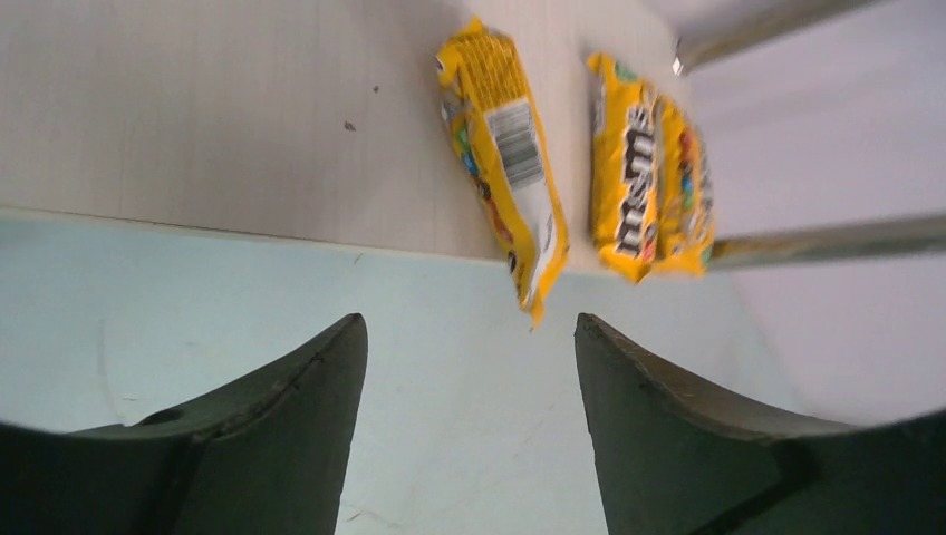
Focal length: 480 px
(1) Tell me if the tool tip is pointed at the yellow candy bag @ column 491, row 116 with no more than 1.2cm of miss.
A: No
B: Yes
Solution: A
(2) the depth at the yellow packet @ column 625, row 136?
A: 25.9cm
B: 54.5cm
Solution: A
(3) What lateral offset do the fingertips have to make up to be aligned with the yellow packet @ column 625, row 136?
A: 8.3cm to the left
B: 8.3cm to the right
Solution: B
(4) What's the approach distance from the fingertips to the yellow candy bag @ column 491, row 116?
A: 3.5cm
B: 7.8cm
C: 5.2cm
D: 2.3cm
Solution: B
